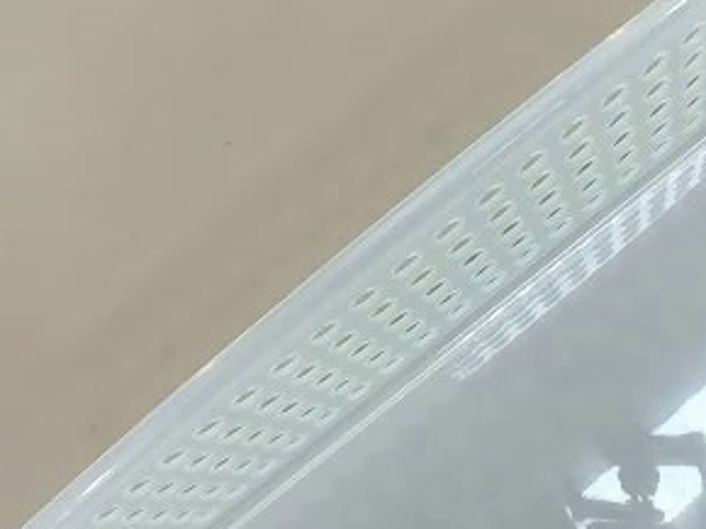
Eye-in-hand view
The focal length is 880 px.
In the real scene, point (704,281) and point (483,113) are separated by 3.2in, point to point.
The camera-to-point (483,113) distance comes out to 10.2in.
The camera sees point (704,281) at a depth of 9.1in.
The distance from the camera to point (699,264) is 9.1in.
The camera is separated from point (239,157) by 11.1in.
